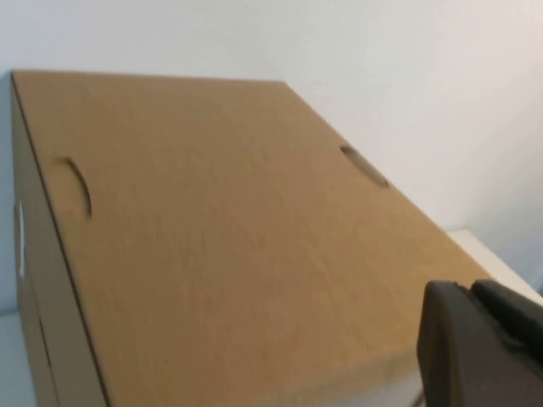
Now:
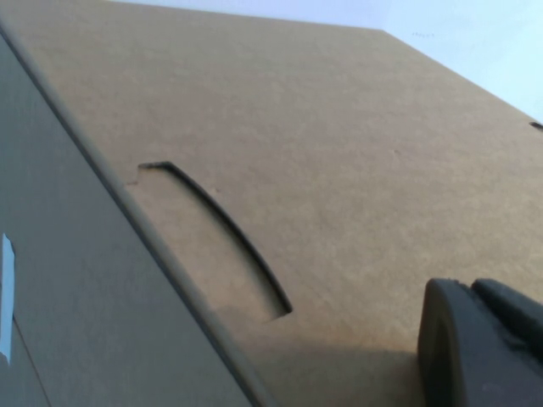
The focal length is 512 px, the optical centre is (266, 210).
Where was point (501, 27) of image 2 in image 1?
[394, 95]
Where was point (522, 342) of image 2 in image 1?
on the gripper
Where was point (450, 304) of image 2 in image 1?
on the gripper
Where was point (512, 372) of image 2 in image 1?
on the gripper
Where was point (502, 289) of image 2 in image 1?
on the gripper
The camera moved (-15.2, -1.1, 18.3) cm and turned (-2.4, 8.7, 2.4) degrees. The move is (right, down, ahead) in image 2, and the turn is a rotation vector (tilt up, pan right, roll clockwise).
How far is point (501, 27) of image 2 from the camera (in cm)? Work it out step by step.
In image 1: (394, 95)
Lens distortion: small
Corrected for the turn = (394, 95) rotated by (2.4, -8.7, -2.4) degrees = (309, 72)
Disparity in x = 309 − 501 = -192 px
Pixels from centre = 309 − 266 = 43 px
Depth = (focal length × move right − pixels from centre × move ahead) / disparity = (512 × (-15.2) − 43 × 18.3) / (-192) = (-7782.4 − 786.9) / (-192) = -8569.3 / (-192) = 44.6 cm
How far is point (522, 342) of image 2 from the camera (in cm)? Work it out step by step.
In image 1: it moves with the camera, so can't triangulate
Depth ≈ 8.4 cm
